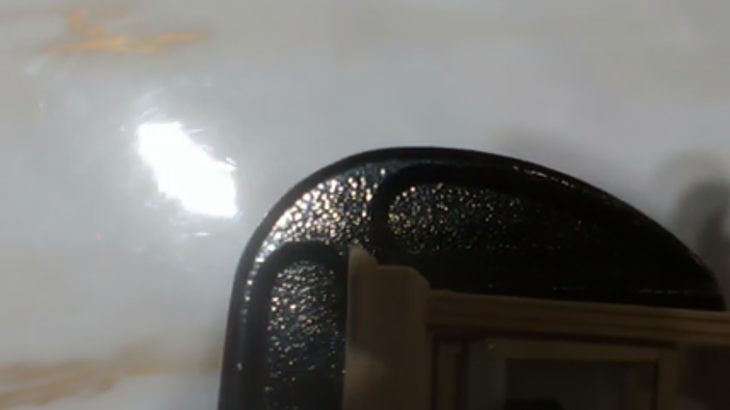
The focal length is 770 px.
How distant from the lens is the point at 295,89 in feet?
0.739

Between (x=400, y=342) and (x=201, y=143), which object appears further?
(x=201, y=143)

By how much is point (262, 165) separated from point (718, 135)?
14.4cm

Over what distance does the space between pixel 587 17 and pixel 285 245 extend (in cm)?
11.7

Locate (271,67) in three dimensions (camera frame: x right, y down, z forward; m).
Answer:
(-0.027, -0.039, 0.225)

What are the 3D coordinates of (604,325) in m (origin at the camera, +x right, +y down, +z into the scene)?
(0.061, 0.031, 0.191)

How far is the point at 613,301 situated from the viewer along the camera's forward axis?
21.6cm

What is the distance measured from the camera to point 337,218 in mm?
211

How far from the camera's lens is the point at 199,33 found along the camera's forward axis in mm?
222

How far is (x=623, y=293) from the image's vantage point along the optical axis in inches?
8.53

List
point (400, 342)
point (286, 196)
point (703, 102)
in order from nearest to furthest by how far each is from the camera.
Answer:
point (400, 342) → point (286, 196) → point (703, 102)

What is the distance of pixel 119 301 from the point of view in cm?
21.7

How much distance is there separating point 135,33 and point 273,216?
6.5 centimetres

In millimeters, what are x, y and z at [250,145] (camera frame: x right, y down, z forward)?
(-33, -17, 223)

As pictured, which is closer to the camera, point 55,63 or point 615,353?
point 615,353

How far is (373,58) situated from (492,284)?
2.95 inches

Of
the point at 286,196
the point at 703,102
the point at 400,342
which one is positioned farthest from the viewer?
the point at 703,102

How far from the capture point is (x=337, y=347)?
21.2 centimetres

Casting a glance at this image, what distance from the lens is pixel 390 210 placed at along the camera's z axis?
0.213 meters

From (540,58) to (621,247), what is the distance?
0.063 m

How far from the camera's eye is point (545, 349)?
190mm

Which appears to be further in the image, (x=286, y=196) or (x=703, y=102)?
(x=703, y=102)

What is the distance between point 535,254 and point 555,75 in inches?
2.28
